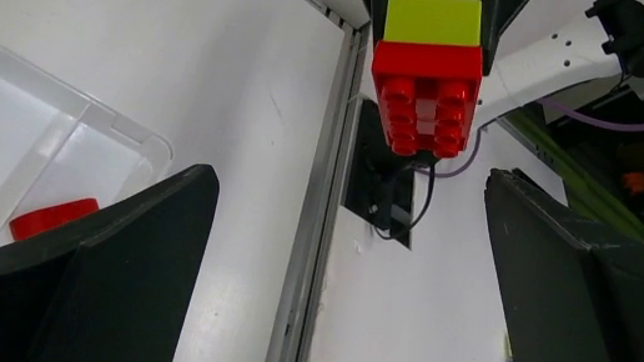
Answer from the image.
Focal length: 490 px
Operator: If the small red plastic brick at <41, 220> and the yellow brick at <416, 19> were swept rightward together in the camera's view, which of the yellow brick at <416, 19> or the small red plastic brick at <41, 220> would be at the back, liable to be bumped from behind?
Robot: the small red plastic brick
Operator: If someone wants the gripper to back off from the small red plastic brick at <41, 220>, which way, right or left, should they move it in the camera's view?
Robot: right
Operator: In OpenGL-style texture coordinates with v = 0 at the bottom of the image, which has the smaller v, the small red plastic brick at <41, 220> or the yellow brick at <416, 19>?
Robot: the small red plastic brick
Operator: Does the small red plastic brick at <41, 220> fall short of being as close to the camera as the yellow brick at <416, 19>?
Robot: yes
